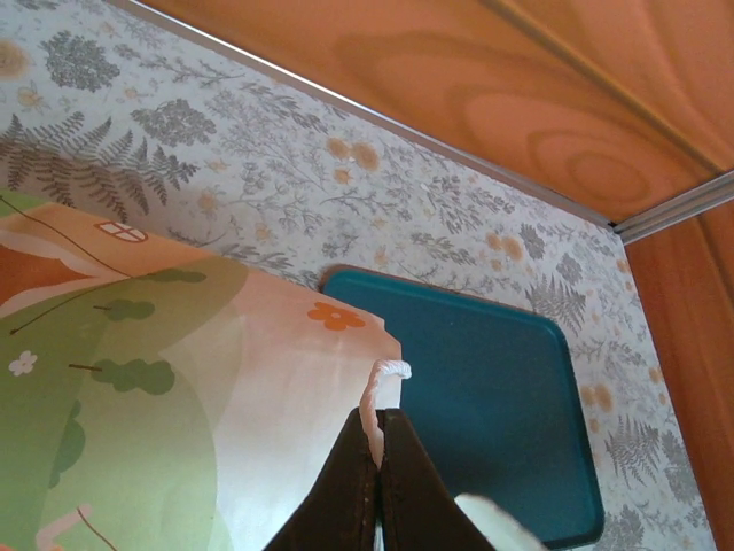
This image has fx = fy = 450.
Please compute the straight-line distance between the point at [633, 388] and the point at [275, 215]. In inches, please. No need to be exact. roughly 24 inches
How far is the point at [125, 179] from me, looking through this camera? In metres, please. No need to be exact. roughly 0.37 metres
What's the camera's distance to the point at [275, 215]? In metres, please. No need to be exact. roughly 0.45 metres
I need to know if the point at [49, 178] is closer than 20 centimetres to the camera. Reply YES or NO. NO
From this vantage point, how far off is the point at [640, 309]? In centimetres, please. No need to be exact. roughly 81 centimetres
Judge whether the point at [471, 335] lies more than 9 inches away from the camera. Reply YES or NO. YES
